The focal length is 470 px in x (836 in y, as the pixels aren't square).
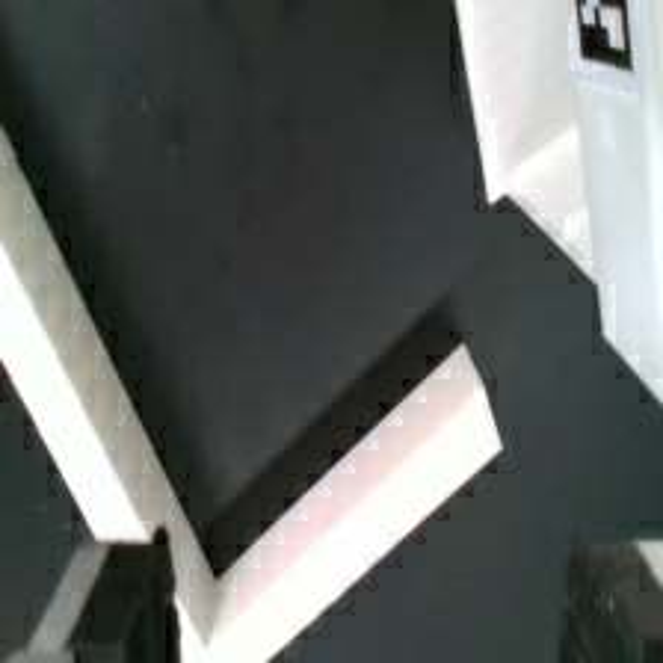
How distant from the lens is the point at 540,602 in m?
0.275

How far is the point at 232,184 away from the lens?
0.707ft

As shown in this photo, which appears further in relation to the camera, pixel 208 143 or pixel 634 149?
pixel 208 143

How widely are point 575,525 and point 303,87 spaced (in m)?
0.203

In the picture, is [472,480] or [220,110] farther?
[472,480]

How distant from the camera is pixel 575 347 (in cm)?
24.3

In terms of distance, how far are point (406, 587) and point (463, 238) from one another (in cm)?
11.7

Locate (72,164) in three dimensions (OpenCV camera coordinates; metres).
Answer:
(-0.117, -0.041, 0.209)

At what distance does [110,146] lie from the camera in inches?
8.21

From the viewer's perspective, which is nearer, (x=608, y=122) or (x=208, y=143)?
(x=608, y=122)

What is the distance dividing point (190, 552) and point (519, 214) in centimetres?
19.1

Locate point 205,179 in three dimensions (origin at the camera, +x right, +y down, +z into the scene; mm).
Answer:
(-60, -38, 214)

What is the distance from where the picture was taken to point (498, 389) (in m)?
0.246

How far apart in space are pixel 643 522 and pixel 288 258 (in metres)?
0.220

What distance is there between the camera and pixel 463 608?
273mm

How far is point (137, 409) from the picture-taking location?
0.235 meters

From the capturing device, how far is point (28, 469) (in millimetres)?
236

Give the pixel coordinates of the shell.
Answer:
(569,90)
